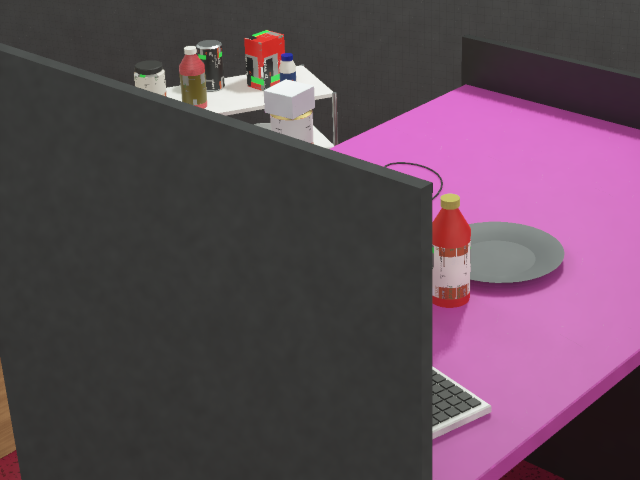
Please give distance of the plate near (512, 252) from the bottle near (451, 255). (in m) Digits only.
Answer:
0.23
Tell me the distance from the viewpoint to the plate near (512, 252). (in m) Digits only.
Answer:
2.24
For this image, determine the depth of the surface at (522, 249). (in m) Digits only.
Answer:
2.25
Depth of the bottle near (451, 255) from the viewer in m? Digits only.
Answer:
2.05
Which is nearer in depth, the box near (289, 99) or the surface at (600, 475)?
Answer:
box near (289, 99)
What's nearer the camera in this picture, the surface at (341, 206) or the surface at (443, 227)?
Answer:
surface at (341, 206)
